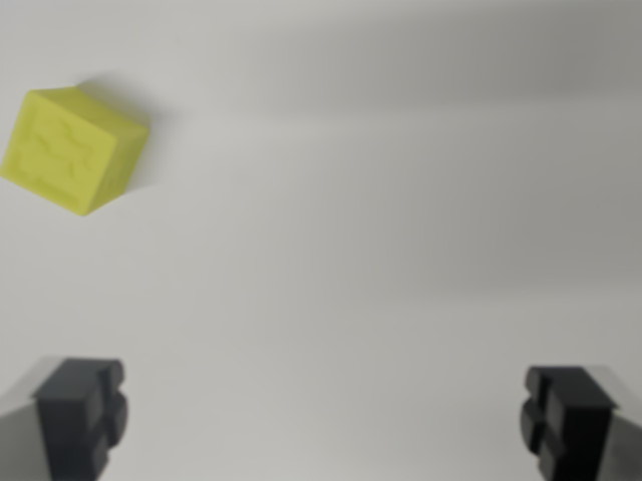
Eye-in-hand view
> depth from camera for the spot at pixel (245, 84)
0.326 meters
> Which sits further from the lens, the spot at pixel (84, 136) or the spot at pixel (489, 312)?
The spot at pixel (489, 312)
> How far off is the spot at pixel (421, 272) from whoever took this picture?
0.356 meters
